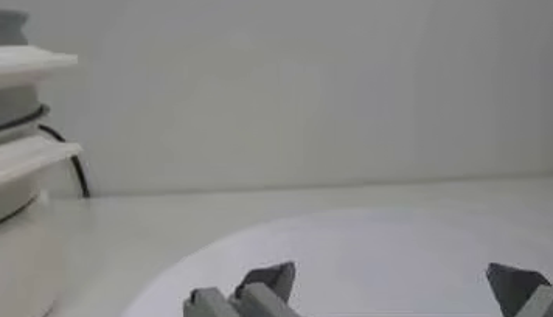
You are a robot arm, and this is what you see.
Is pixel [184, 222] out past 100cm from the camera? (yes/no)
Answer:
no
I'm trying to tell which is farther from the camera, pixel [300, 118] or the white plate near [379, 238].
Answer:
pixel [300, 118]
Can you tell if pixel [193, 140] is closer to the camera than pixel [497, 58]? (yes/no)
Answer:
no
